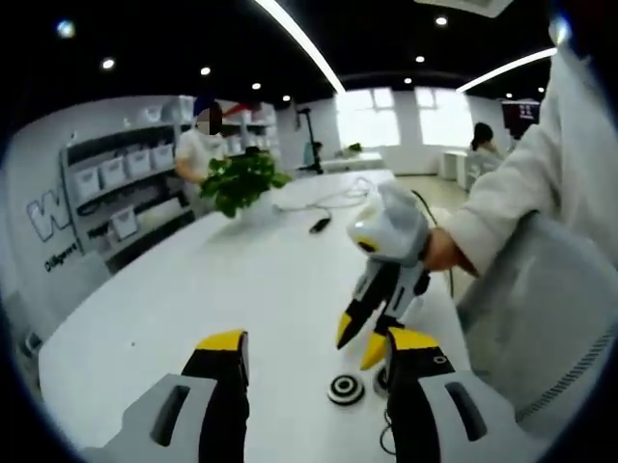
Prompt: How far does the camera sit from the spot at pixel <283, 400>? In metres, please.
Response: 0.190 metres

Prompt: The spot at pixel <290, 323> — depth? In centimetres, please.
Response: 31.7 centimetres

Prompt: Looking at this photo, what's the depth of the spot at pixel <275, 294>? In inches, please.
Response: 15.5 inches

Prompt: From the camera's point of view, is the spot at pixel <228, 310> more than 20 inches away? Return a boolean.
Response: false

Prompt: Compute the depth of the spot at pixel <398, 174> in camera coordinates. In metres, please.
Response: 4.821 metres

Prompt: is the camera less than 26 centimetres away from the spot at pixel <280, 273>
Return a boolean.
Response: false

